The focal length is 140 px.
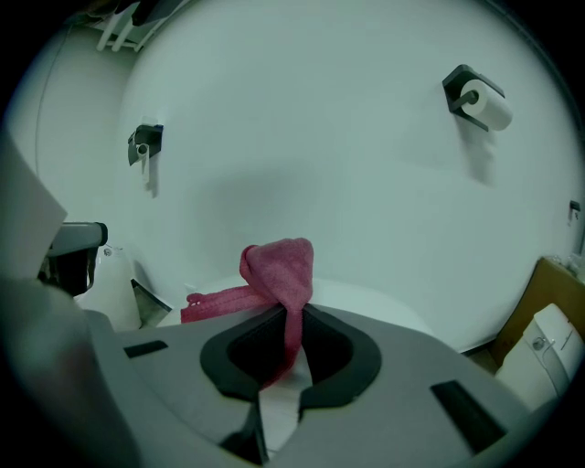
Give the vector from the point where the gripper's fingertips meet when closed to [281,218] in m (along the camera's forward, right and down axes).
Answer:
(0.228, -0.023, -0.094)

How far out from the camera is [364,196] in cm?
27.3

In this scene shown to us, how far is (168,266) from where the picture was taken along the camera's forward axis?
558 millimetres

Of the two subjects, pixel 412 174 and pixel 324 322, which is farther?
pixel 412 174

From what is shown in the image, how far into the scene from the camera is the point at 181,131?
33.6cm

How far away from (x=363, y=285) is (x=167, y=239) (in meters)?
0.78

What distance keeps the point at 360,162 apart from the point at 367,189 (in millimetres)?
61

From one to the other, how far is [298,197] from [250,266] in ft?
0.75

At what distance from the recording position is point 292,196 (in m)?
0.31

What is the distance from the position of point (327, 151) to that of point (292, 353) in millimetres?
337

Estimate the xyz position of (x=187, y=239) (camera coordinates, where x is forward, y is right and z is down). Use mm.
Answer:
(450, -404, 13)

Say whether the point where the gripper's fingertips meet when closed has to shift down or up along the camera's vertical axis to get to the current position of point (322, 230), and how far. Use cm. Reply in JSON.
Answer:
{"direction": "up", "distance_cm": 6.4}

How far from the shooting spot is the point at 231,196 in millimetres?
353

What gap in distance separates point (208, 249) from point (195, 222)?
0.10 meters

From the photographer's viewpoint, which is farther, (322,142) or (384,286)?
(384,286)

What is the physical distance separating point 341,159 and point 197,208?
444mm

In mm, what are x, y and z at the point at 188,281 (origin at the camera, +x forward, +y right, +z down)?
(528, -484, 208)

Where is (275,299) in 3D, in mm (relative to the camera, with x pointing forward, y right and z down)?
(101, -14, 49)

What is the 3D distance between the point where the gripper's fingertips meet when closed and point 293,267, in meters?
0.03

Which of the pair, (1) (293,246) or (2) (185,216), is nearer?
(1) (293,246)

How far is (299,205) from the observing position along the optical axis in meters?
0.32

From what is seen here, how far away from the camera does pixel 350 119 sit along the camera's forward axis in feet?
0.77

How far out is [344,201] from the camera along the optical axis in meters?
0.29

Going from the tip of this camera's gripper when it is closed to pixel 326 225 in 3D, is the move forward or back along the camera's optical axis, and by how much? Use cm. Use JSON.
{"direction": "forward", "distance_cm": 20.5}

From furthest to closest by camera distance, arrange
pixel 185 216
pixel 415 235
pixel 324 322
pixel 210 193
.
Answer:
pixel 185 216, pixel 210 193, pixel 415 235, pixel 324 322

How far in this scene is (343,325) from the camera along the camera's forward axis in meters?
0.07

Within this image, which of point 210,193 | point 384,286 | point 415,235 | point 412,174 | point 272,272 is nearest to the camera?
point 272,272
